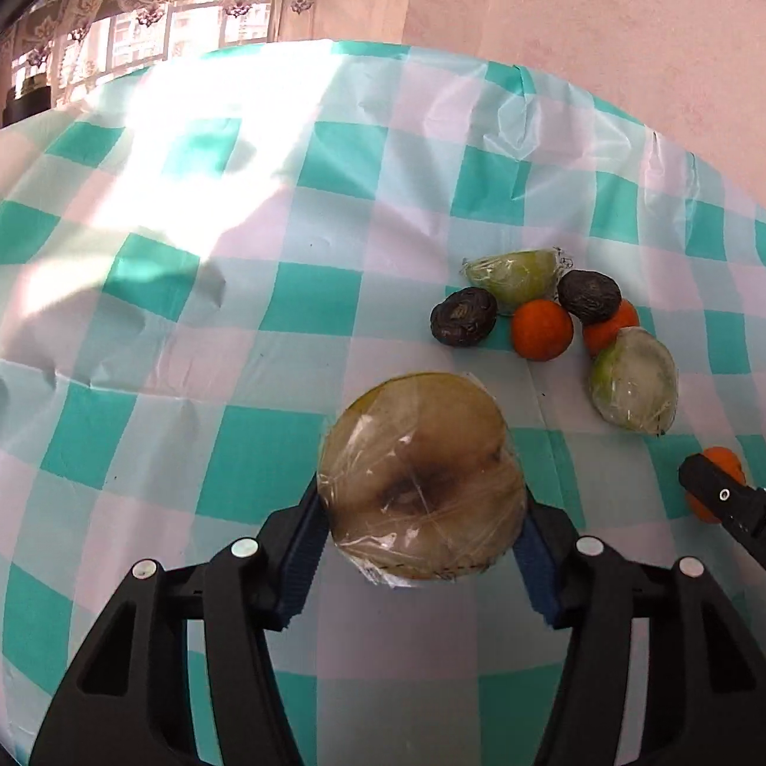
If the two vertical halves of the frame changed places, would the green fruit at pixel (634, 389) be found to the left of the centre line?

yes

Seen from the camera, which direction should I sweep my arm to get from the dark round fruit at pixel (465, 317) over to the green fruit at pixel (634, 389): right or left?

right

